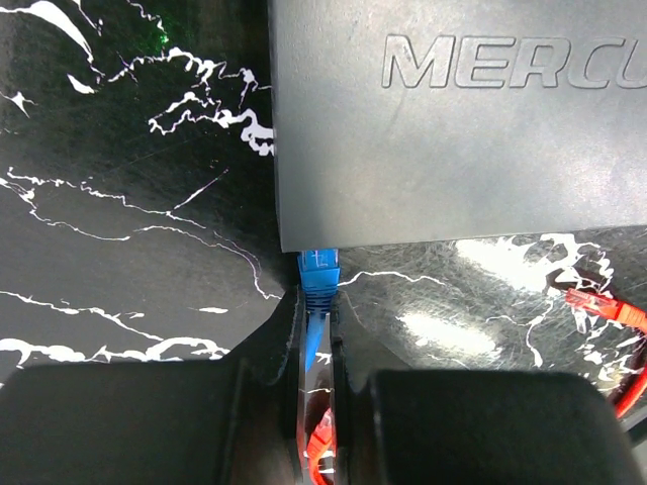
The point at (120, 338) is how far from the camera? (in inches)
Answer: 6.0 inches.
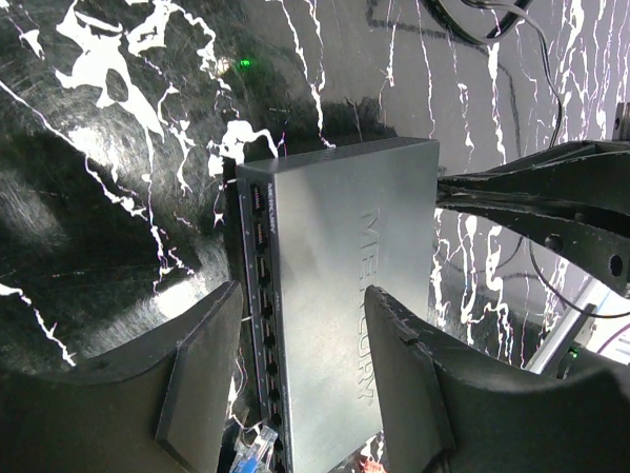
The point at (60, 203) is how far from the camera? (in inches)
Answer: 4.8 inches.
